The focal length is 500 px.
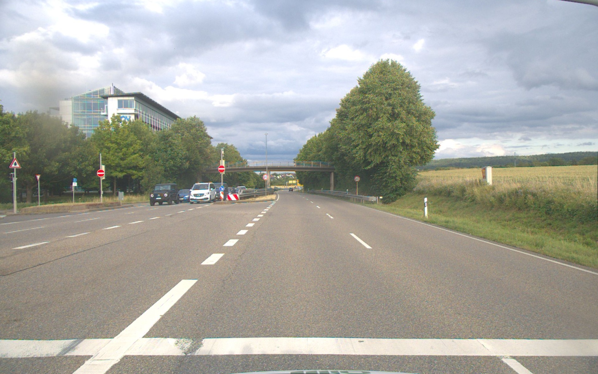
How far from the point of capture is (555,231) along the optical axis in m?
18.3

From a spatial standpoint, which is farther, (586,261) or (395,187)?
(395,187)

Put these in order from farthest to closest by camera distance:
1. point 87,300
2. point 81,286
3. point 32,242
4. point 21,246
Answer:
point 32,242
point 21,246
point 81,286
point 87,300

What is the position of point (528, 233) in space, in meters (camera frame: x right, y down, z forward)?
(7.26, 1.52, 16.27)

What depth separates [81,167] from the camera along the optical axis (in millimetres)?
57077

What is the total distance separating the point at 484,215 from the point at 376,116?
23152mm

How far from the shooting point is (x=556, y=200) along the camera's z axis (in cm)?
2017

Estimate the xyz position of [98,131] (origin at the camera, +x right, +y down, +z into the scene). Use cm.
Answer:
(-3096, -745, 7584)

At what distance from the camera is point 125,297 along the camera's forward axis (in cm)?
692

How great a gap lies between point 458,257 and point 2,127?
1891 inches

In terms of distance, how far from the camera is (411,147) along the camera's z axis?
47527 millimetres

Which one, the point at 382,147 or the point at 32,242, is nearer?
the point at 32,242

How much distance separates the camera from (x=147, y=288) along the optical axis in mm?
7503

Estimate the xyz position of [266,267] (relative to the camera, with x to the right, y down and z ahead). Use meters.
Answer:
(-0.71, 1.50, 9.45)

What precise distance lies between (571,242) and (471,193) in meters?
15.9

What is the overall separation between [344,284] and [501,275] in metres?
3.06

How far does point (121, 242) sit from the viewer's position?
13.9 metres

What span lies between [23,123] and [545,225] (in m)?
56.4

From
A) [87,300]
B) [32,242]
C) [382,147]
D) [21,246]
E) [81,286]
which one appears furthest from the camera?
[382,147]

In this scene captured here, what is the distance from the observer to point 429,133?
47.6 meters

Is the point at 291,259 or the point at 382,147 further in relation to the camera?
the point at 382,147

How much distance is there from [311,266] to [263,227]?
29.7 ft

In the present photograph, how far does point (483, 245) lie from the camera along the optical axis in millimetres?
13549
